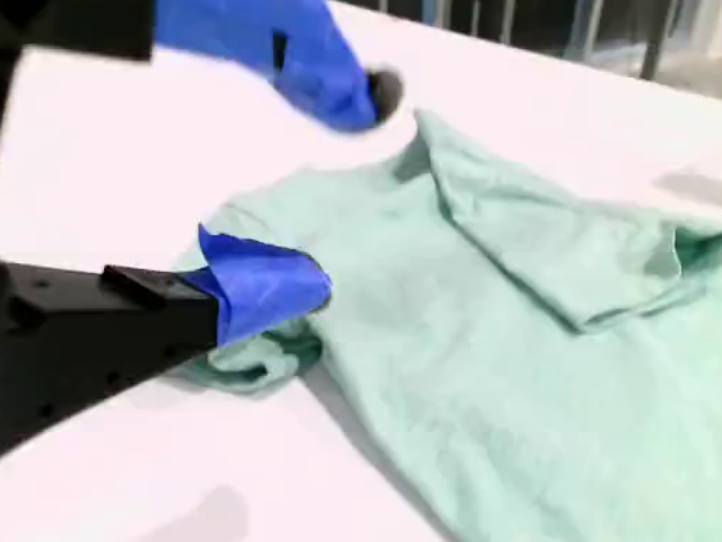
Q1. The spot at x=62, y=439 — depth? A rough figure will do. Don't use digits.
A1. Sixteen centimetres.

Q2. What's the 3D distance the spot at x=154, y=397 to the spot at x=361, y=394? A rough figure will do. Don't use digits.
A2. Six centimetres.

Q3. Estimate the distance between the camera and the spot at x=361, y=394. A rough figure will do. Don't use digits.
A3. Seventeen centimetres.

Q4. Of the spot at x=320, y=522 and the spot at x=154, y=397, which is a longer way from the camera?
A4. The spot at x=154, y=397.

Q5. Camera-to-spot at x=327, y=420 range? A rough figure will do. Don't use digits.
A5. Seventeen centimetres.

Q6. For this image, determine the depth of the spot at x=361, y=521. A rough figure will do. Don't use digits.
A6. Fourteen centimetres.

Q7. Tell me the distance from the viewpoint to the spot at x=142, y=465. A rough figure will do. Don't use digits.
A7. Sixteen centimetres.

